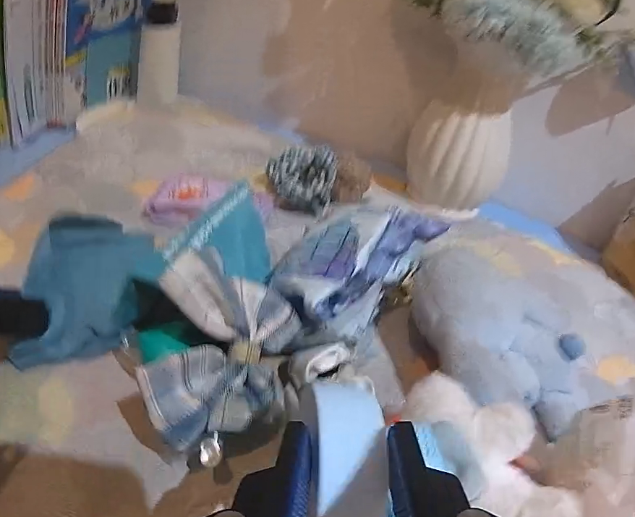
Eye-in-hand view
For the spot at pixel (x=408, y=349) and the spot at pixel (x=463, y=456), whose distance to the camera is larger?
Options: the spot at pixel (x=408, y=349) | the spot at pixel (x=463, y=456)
the spot at pixel (x=408, y=349)
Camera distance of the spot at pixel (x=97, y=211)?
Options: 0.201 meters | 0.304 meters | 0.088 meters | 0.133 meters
0.304 meters
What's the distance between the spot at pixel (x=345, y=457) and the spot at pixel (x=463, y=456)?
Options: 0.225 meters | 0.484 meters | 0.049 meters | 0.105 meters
0.049 meters
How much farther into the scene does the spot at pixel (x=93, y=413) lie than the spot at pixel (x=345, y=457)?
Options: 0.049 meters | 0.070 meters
0.070 meters
